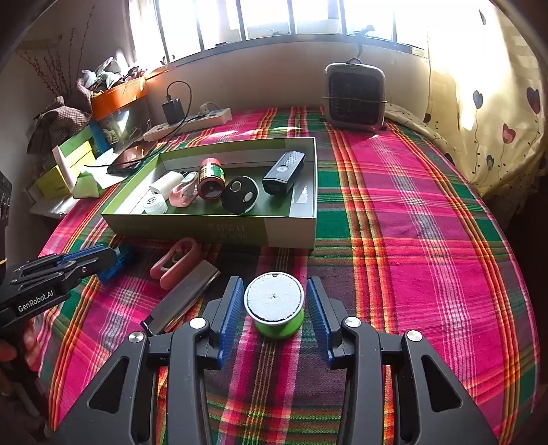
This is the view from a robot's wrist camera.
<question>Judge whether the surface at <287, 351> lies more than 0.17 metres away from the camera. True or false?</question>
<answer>False</answer>
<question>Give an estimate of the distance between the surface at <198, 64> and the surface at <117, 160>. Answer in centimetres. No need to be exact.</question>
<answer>39 centimetres</answer>
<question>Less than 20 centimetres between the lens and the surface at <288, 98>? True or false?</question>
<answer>False</answer>
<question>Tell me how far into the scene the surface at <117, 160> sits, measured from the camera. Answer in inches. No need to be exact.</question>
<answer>14 inches</answer>
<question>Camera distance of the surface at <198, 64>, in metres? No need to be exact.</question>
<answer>0.47 metres</answer>
